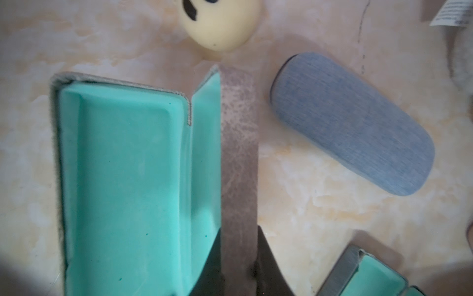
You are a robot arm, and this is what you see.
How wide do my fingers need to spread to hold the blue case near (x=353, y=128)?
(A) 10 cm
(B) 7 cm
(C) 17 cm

B

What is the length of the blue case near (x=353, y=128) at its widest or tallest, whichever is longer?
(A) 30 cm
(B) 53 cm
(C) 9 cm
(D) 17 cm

D

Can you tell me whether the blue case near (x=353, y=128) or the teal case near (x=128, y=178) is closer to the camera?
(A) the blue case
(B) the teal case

B

